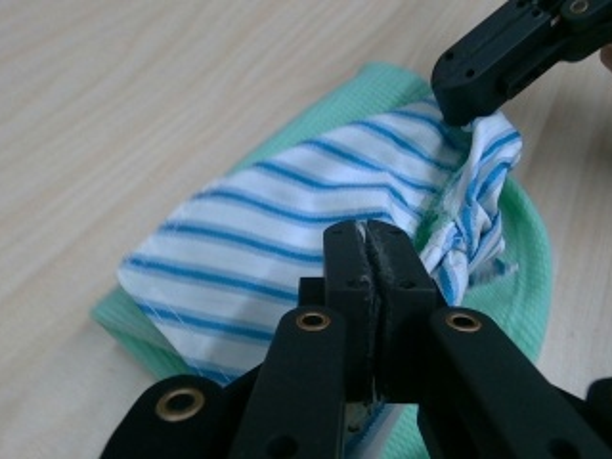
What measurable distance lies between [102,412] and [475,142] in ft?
0.516

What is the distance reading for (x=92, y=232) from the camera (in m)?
0.175

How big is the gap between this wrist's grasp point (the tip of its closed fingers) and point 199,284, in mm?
49

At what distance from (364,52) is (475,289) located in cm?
17.0

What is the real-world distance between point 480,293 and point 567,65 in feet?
0.676

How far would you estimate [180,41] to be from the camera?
251 mm

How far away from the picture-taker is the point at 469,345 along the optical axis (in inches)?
2.50

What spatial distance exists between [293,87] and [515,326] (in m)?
0.169

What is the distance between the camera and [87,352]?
5.85 inches

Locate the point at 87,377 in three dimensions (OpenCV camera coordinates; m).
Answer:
(-0.075, 0.051, 0.144)

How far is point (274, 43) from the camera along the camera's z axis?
25.8cm

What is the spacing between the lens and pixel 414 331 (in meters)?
0.076

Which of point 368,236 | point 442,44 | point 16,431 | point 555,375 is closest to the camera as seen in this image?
point 368,236

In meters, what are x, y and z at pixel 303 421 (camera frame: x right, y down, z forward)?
(0.000, 0.023, 0.050)

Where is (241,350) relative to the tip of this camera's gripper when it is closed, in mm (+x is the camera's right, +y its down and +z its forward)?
(-32, 26, 2)

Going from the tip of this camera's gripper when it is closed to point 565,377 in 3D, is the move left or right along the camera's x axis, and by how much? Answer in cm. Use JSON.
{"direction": "right", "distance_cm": 8.7}

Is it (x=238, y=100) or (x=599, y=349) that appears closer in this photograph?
(x=599, y=349)

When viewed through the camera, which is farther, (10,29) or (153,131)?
(10,29)

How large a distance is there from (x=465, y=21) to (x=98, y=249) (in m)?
0.283

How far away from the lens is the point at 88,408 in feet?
0.457

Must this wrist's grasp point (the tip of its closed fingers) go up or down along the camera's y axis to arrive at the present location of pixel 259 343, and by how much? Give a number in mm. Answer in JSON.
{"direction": "down", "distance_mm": 24}

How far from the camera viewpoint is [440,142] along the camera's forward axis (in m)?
0.169

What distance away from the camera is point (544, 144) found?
23.2cm

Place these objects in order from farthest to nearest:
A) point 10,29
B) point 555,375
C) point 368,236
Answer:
point 10,29 → point 555,375 → point 368,236

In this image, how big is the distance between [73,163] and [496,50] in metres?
0.181

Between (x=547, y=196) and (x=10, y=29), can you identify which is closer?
(x=547, y=196)

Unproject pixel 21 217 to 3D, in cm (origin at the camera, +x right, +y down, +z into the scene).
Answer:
(-11.7, -0.5, 17.6)
